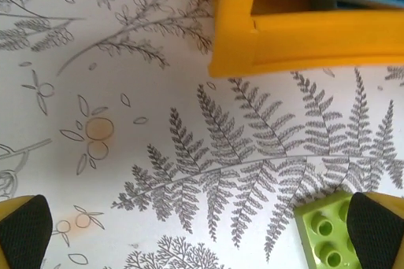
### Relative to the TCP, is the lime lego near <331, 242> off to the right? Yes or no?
Yes

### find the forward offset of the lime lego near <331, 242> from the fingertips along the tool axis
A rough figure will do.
4 cm

